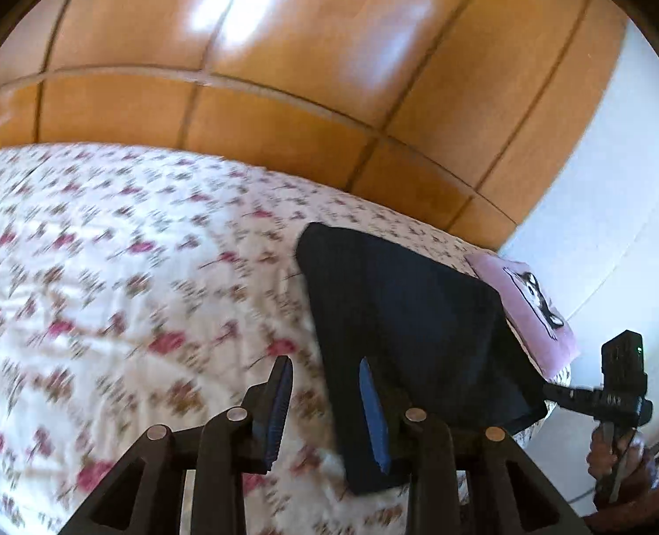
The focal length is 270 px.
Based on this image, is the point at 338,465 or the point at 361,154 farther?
the point at 361,154

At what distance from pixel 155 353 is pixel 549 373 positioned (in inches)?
26.93

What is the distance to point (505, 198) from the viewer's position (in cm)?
76.3

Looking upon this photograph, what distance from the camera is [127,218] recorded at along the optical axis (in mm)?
245

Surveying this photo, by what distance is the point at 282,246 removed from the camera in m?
0.329

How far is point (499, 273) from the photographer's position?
597 millimetres

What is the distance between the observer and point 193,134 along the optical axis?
43.3 cm

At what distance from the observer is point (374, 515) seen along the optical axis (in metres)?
0.139

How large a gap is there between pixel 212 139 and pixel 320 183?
25.8cm

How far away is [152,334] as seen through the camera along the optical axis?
0.175 meters

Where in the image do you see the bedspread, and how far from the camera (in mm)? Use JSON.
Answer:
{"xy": [111, 299], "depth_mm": 177}

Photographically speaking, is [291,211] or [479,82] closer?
[291,211]

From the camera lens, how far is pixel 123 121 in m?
0.353

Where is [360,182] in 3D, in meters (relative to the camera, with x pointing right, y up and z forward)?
(0.074, 0.202, 0.617)

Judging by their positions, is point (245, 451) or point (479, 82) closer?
point (245, 451)

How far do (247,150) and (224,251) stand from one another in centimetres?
31.2

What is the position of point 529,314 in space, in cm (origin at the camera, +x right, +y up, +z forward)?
(47.1, -9.9, 50.2)

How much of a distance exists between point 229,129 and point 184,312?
0.401m
